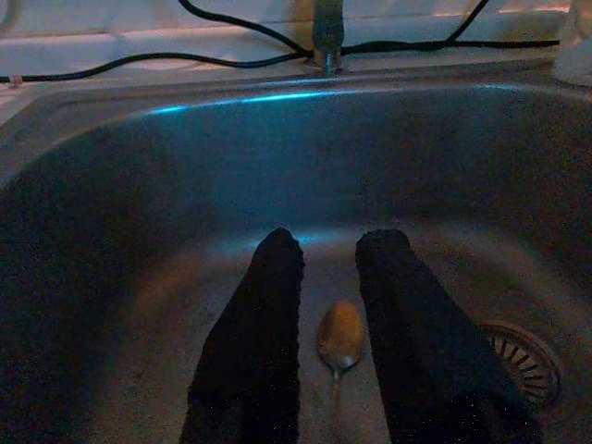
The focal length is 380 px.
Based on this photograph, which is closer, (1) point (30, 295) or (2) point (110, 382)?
(1) point (30, 295)

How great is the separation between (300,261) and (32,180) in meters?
0.217

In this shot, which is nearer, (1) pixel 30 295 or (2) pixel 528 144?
(1) pixel 30 295

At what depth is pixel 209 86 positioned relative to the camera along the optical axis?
0.322 metres

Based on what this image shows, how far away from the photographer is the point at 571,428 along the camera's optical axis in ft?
0.898

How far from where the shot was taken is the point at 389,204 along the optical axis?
382mm

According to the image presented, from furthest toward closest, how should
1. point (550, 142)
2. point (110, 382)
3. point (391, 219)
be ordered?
point (391, 219) → point (550, 142) → point (110, 382)

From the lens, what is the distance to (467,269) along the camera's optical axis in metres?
0.377

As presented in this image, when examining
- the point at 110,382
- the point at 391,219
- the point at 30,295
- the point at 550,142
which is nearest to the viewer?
the point at 30,295

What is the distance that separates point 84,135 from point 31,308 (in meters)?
0.125

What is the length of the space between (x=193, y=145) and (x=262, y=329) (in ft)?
0.910

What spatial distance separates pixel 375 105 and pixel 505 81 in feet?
0.380

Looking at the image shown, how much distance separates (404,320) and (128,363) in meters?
0.285

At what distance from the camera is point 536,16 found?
0.393m

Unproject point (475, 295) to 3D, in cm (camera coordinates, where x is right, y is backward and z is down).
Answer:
(17.2, -35.7, 7.1)

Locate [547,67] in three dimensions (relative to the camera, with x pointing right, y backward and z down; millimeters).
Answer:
(227, -337, -141)

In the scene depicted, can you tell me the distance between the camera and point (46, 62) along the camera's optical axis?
34.9cm

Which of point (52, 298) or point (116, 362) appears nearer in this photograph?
point (52, 298)

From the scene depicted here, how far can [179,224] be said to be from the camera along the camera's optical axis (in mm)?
345

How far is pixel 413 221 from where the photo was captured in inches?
15.55

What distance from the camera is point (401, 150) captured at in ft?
1.146

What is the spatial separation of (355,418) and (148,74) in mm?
352

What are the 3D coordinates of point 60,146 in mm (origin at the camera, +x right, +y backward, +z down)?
(-163, -255, -52)
